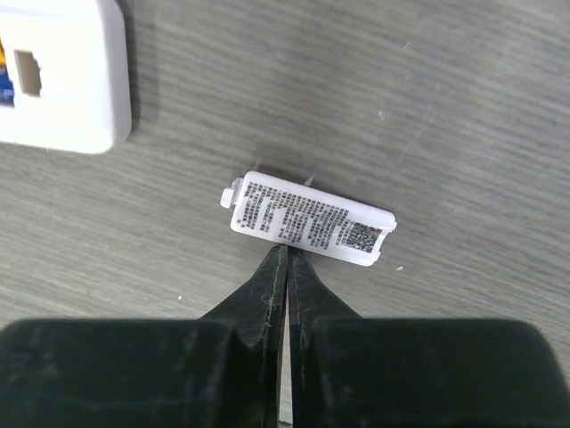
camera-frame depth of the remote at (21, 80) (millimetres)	112
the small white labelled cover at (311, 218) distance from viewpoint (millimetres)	136
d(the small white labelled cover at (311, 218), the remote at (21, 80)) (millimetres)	97
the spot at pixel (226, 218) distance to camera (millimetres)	147
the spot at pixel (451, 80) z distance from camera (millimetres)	116
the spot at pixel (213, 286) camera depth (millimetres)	163
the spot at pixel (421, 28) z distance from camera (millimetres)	111
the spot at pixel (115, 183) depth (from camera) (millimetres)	146
